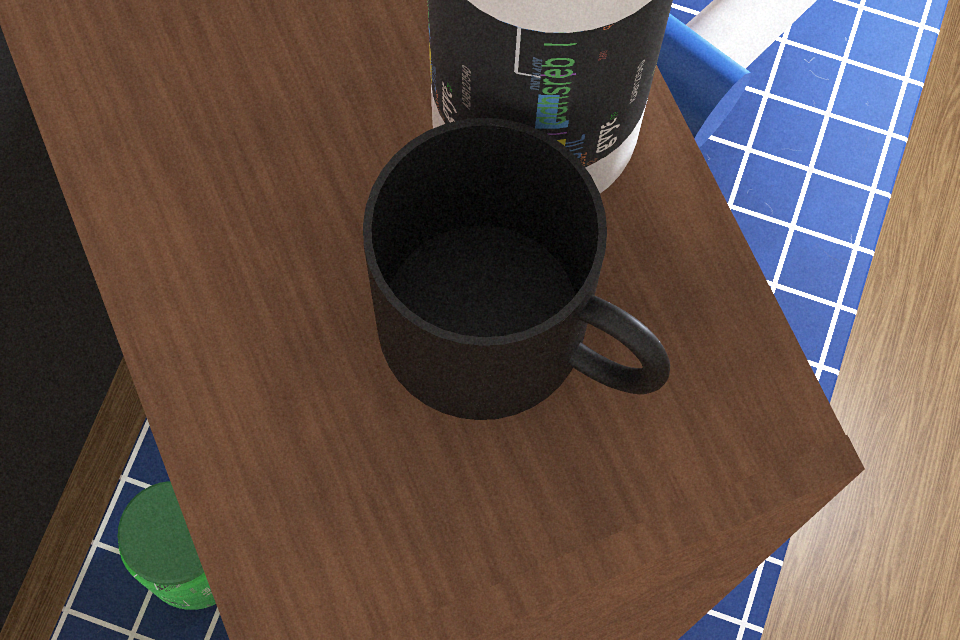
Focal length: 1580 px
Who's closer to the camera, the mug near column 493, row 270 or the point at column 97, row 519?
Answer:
the mug near column 493, row 270
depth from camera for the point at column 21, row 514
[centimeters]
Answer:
207.4 centimetres
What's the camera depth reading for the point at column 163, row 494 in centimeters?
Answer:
117.6 centimetres
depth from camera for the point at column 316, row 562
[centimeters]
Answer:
61.2 centimetres
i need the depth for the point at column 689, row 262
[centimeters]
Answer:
65.2 centimetres
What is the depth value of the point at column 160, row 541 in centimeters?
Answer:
116.5 centimetres
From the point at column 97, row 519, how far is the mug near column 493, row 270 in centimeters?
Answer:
167.1 centimetres
